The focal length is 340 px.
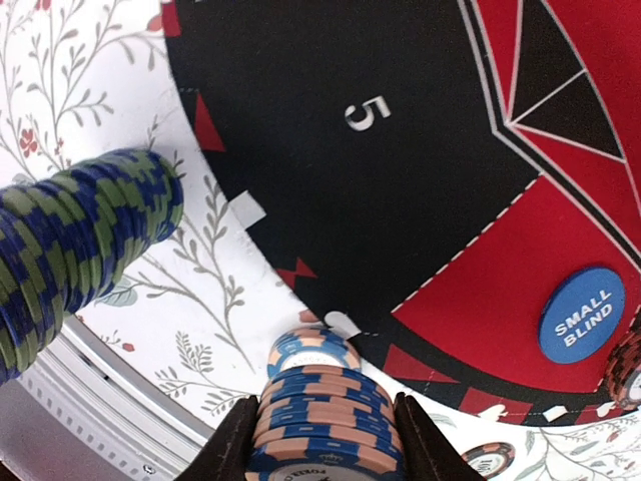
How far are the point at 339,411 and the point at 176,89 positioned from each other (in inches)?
4.58

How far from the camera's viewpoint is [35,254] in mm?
57

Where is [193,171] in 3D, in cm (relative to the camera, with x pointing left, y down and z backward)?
(4.8, -2.5, -12.1)

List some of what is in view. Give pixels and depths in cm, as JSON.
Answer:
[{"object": "round red-and-black mat", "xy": [401, 150], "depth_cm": 10.9}, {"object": "blue small-blind disc", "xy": [581, 314], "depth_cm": 11.6}]

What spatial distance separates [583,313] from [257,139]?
0.15 m

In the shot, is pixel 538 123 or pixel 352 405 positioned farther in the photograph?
pixel 538 123

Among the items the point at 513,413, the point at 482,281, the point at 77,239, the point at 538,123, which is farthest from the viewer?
the point at 513,413

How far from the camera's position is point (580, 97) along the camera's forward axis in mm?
93

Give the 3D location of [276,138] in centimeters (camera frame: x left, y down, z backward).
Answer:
(1.5, -3.4, -11.2)

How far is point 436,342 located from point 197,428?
0.14 m

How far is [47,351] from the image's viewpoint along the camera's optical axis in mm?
170

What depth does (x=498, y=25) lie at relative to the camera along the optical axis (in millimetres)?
90

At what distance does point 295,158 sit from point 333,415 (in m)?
0.08

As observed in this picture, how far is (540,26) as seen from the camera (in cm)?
8.8

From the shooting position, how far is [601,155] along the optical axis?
98 millimetres

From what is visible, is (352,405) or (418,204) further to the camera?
(418,204)

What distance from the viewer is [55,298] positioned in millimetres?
62

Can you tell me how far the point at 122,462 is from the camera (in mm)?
198
